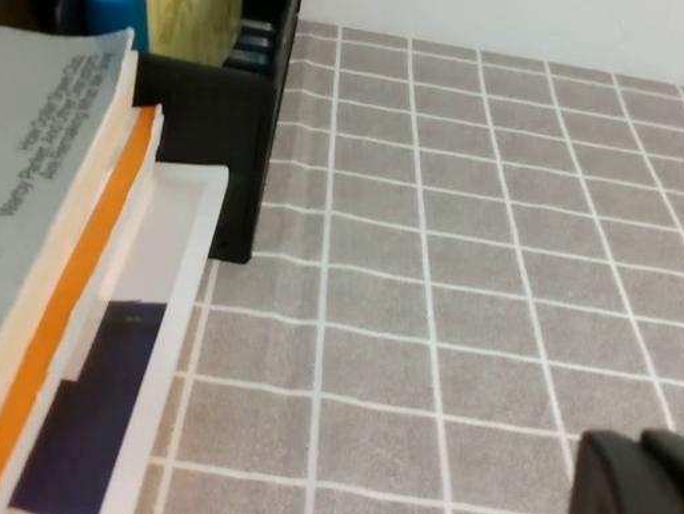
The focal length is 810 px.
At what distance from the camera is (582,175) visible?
472 mm

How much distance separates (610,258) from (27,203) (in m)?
0.297

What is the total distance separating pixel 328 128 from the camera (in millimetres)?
457

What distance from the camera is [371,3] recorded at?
55.4 centimetres

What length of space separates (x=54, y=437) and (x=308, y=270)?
0.163m

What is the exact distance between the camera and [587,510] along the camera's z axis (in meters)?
0.111

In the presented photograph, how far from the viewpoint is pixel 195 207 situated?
0.306 m

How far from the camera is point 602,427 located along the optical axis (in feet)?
1.069

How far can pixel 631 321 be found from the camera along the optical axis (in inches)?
14.97

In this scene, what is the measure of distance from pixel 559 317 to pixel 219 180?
168 mm

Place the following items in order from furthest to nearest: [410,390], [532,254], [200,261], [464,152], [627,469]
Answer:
[464,152] → [532,254] → [410,390] → [200,261] → [627,469]

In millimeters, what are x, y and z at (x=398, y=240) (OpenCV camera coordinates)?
(27, -8, 392)

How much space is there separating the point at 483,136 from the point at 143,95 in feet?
0.802

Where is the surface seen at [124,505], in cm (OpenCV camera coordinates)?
(-5.7, 6.5, 20.9)

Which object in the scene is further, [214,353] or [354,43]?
[354,43]

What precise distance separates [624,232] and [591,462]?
346mm

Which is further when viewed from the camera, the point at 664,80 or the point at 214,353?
the point at 664,80

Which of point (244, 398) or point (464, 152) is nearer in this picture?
point (244, 398)

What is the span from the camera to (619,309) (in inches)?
15.18

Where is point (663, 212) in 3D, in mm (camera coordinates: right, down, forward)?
(177, -24, 457)

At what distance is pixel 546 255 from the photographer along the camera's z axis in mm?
406

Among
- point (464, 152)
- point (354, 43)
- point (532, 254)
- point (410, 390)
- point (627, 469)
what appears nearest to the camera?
point (627, 469)

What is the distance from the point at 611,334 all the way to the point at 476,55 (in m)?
0.265
